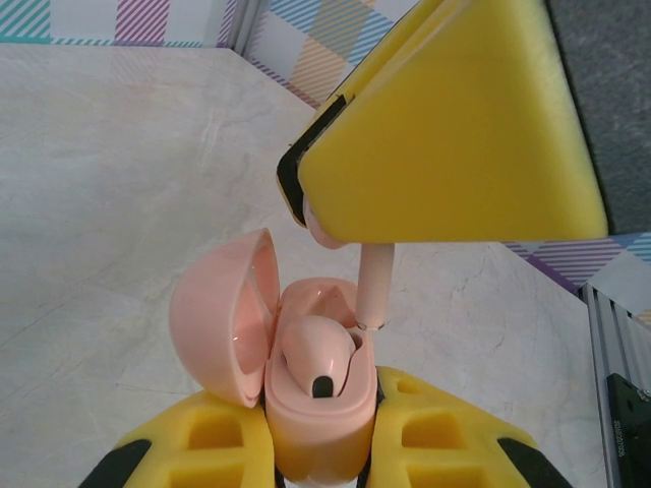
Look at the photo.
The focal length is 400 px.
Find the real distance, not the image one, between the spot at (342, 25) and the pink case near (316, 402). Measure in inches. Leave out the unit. 28.4
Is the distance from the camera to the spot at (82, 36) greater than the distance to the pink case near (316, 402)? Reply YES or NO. YES
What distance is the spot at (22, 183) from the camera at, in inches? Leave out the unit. 11.5
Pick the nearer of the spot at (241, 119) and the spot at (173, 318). spot at (173, 318)
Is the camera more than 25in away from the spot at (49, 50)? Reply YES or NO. NO
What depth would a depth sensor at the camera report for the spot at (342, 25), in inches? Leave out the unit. 26.3
